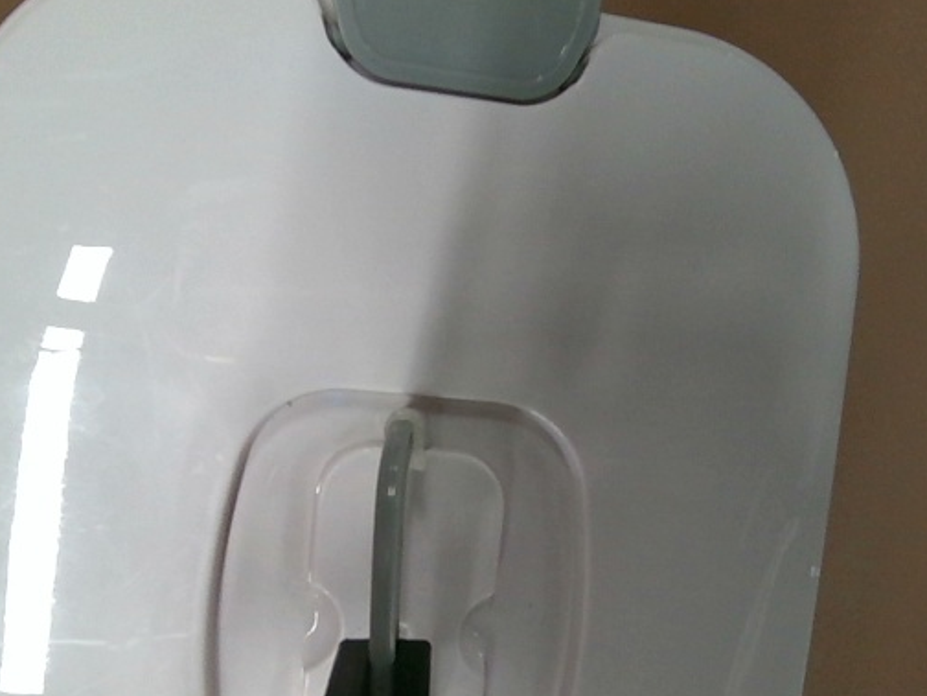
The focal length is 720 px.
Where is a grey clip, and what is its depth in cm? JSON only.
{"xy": [477, 30], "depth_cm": 16.6}
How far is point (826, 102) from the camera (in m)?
0.33
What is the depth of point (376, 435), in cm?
18.5
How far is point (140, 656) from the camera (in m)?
0.18
